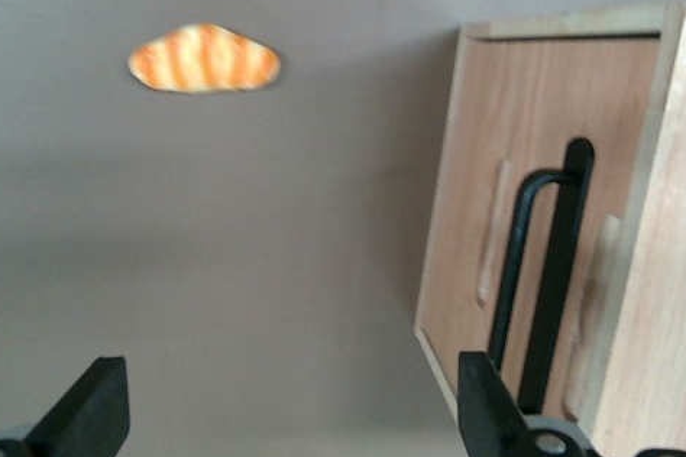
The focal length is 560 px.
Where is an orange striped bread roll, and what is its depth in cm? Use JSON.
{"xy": [200, 58], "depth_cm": 51.4}
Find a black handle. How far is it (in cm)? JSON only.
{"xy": [573, 178], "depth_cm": 32.6}
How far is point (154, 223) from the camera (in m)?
0.577
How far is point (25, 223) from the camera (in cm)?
56.6
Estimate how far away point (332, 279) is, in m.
0.607
